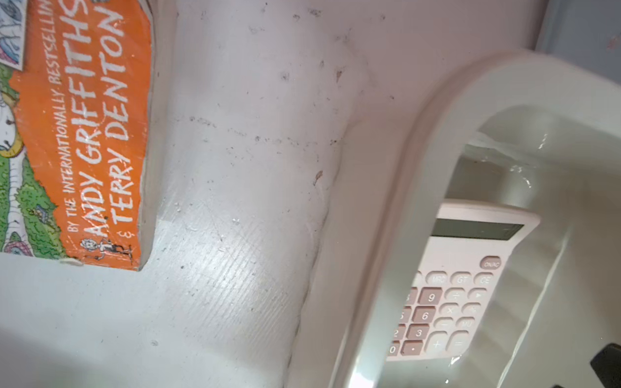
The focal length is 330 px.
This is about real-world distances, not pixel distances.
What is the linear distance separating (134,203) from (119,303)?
0.10 m

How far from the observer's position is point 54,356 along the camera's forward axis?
0.23 metres

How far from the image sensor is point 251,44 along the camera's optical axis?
0.21 m

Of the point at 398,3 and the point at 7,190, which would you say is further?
the point at 398,3

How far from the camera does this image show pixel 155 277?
228 mm

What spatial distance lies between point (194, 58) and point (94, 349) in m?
0.20

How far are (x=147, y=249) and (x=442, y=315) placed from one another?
223 mm

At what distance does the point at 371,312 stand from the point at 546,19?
238mm

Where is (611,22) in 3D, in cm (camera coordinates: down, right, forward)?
(-10.6, 20.1, 22.3)

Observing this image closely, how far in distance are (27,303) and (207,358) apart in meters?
0.12

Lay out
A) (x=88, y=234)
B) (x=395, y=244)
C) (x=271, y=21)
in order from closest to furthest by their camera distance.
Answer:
1. (x=395, y=244)
2. (x=88, y=234)
3. (x=271, y=21)

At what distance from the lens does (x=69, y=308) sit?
22.2 cm

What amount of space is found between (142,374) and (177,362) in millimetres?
26

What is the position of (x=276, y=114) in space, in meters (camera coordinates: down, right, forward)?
(-0.046, -0.021, 0.218)

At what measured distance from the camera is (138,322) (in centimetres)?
23.3

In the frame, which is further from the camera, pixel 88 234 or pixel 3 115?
pixel 88 234

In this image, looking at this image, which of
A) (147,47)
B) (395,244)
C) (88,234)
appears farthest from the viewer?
(88,234)

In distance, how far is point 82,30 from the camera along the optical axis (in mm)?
139

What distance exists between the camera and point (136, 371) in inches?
9.54

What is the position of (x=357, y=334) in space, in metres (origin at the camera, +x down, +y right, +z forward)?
(0.040, 0.015, 0.096)

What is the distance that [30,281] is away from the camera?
0.702ft

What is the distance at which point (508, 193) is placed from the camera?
264 mm

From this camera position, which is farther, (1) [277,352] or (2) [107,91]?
(1) [277,352]
